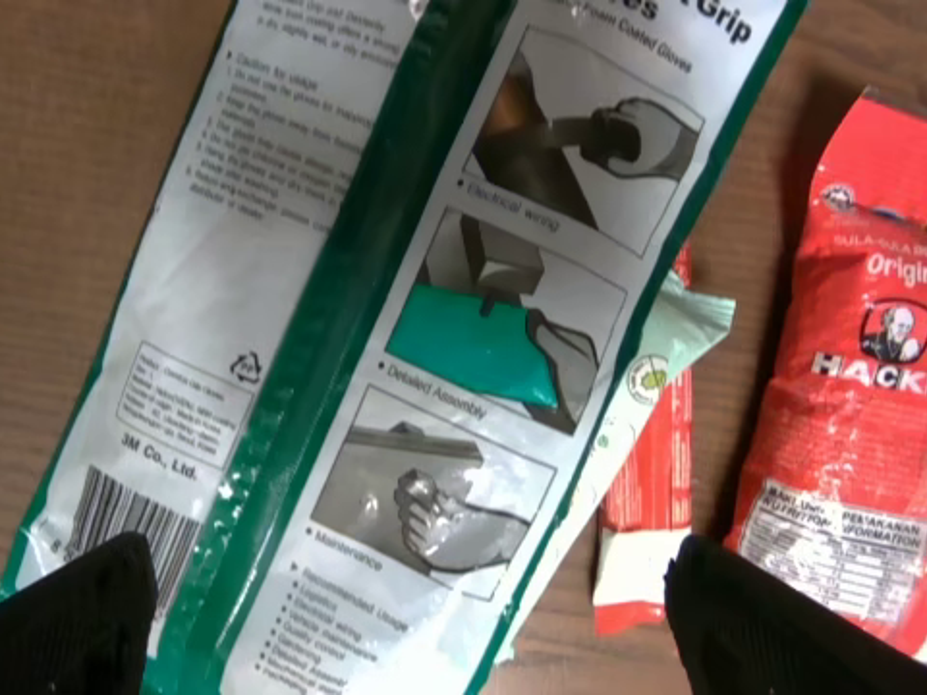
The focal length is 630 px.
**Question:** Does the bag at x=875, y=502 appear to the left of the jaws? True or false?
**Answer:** False.

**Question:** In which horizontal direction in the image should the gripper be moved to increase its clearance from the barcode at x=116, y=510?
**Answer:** right

